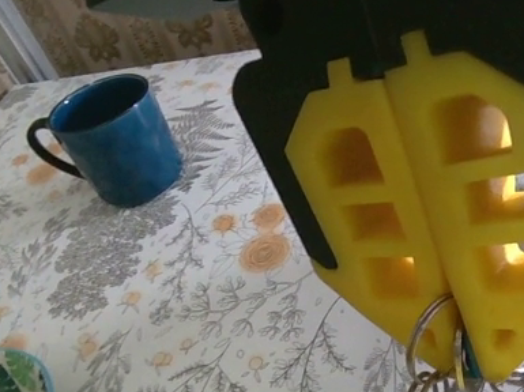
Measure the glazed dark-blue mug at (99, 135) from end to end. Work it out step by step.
Actual size ≈ 11.3 cm
Opposite edges: (78, 90), (132, 206)
Apparent size = sqrt((132 - 78)^2 + (206 - 90)^2) = 128 px
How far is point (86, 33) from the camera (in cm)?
72.8
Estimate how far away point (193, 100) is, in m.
0.593
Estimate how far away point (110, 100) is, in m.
0.477
